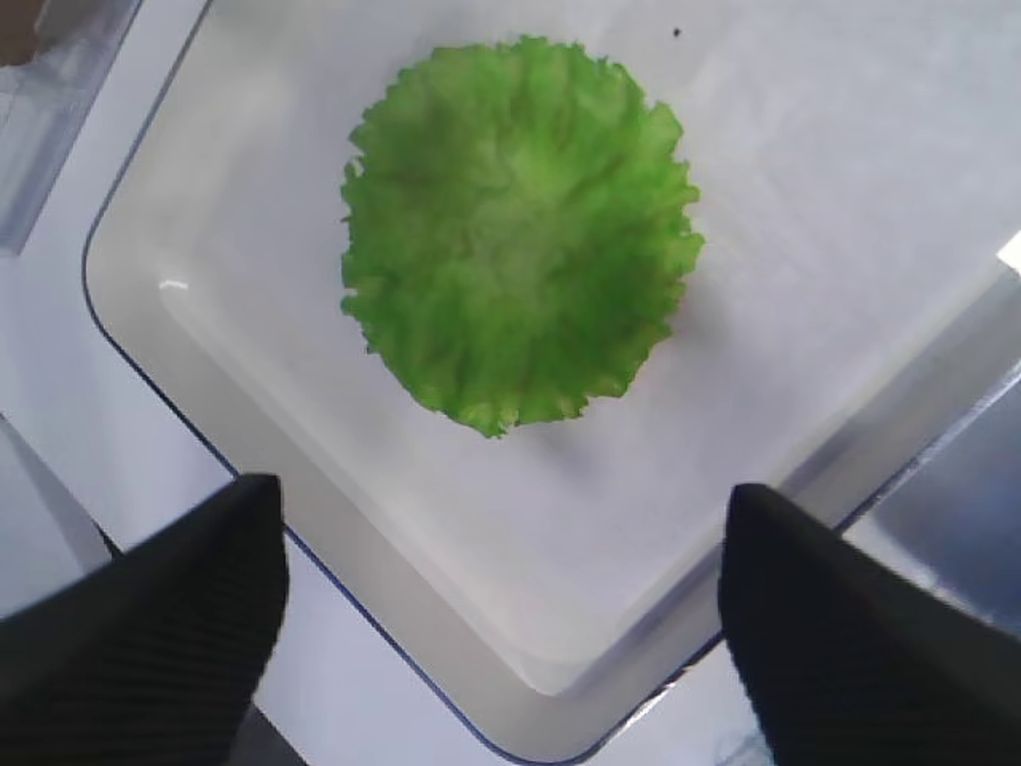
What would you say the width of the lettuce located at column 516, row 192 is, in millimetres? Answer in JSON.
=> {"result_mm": 112}
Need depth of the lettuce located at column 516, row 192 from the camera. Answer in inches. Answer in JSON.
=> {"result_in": 9.0}
